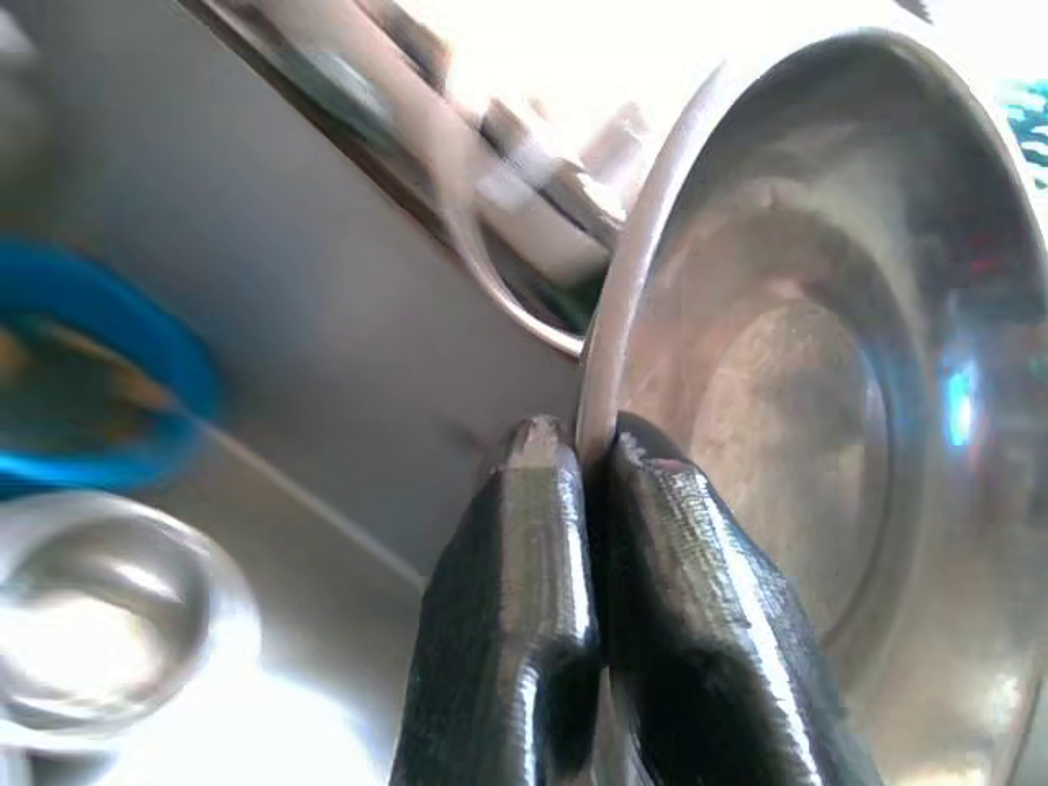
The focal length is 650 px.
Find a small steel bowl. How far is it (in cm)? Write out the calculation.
Location: (125, 609)
Edges: (130, 501), (130, 732)
Size in the image = 732 - 501 = 231 px
True size ~ 11.0 cm
Distance = focal length * true size / size in the image = 650 * 11.0 / 231 = 31.0 cm
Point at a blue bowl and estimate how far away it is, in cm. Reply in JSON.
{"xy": [82, 307], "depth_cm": 39.3}
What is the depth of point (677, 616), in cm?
6.0
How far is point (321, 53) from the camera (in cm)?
37.2
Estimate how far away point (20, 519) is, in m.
0.305
